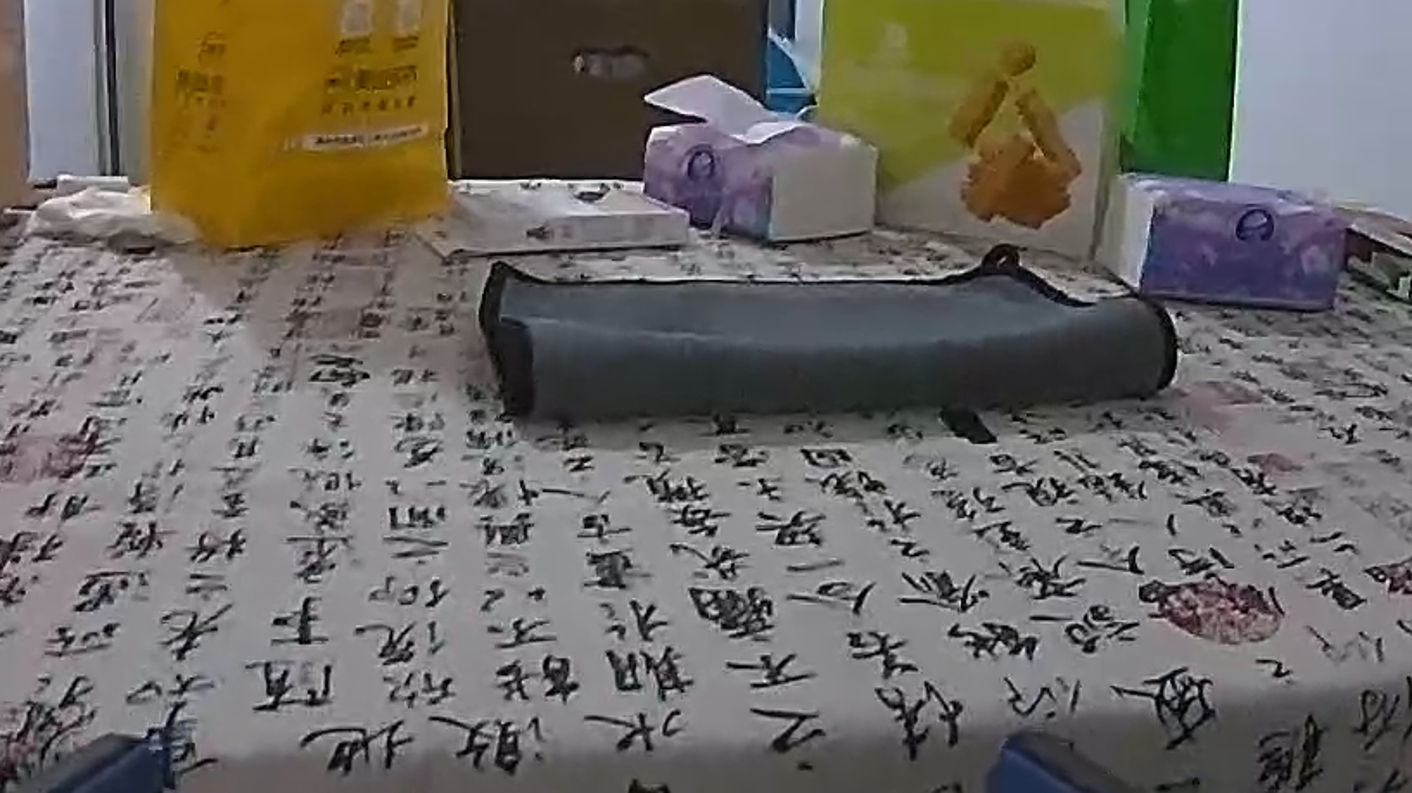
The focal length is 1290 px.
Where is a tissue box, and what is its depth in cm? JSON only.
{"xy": [752, 170], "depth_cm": 78.9}
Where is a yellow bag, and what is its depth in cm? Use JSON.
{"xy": [310, 69], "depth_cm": 73.7}
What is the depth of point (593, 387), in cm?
47.6
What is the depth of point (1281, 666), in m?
0.308
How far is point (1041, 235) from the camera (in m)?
0.817
